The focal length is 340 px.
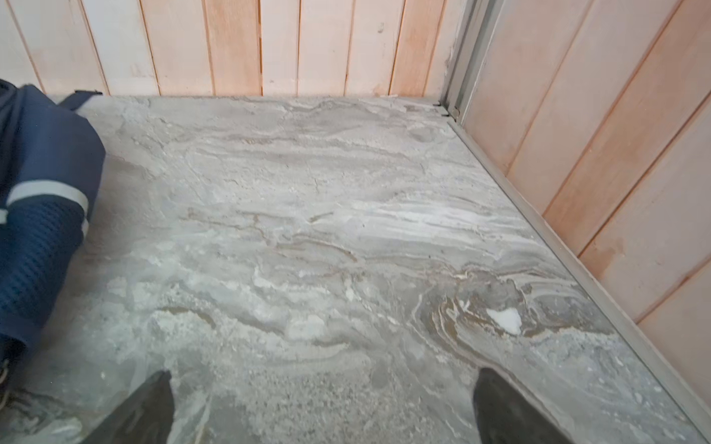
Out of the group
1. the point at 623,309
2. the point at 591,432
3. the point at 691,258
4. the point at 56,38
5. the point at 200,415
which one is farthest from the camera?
the point at 56,38

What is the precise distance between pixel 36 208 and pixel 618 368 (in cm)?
34.1

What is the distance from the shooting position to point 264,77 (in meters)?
0.442

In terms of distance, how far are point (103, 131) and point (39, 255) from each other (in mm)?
220

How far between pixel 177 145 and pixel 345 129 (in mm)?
180

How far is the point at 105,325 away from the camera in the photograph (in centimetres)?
18.8

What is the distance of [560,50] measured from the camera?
1.173ft

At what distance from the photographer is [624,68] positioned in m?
0.303

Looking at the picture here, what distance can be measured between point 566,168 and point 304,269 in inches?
11.50

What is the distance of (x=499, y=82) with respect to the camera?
1.450 ft

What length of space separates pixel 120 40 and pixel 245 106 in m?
0.174

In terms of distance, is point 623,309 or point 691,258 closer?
point 691,258

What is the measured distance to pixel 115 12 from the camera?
355 mm

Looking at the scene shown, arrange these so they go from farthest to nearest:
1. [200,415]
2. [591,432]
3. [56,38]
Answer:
[56,38], [591,432], [200,415]

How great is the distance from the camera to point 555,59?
365 millimetres

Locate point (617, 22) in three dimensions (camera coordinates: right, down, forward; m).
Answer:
(0.224, -0.163, 0.304)

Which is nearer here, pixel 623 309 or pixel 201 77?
pixel 623 309

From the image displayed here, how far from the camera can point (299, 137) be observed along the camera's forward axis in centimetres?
35.6

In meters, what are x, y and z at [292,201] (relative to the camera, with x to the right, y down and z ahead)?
(-0.056, -0.017, 0.284)

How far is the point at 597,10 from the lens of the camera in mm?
318

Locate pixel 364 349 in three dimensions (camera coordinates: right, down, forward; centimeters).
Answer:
(0.4, 6.9, 20.5)

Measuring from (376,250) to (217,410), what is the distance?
0.142 meters
